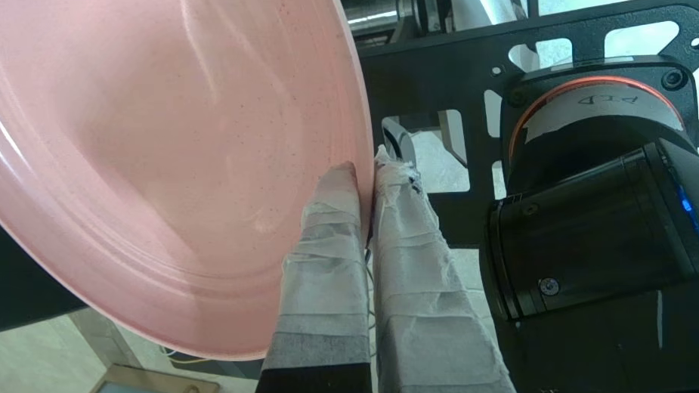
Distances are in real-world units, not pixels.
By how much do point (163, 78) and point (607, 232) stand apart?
18.8 cm

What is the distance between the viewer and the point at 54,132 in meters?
0.21

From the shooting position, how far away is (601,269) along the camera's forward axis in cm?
19.5

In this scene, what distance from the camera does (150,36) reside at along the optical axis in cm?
18.6

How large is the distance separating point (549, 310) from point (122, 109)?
20.1cm

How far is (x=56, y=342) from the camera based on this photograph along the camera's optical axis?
276.2 cm

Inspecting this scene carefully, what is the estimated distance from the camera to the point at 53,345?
2.79 metres

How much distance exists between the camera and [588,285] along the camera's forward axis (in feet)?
0.65

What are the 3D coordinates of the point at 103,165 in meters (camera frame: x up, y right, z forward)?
(0.015, -0.114, 0.217)

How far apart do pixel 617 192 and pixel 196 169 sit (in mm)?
173

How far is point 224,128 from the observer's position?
7.68 inches

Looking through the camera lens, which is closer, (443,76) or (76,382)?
(443,76)

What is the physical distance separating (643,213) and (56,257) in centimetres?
24.7

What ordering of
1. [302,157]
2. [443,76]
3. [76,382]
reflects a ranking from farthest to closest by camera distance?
[76,382]
[443,76]
[302,157]

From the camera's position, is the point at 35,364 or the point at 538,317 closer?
the point at 538,317

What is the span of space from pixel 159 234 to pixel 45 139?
6.5 centimetres

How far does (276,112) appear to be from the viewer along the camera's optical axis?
17.6 centimetres

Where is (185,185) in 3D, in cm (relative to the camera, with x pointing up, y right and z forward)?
(0.5, -7.4, 21.5)

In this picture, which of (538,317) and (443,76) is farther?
(443,76)

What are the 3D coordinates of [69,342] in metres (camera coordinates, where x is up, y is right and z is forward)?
(-0.850, -1.630, 2.706)

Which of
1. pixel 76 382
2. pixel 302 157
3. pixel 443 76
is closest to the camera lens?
pixel 302 157

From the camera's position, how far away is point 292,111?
170mm

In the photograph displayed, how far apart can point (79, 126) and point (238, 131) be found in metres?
0.08
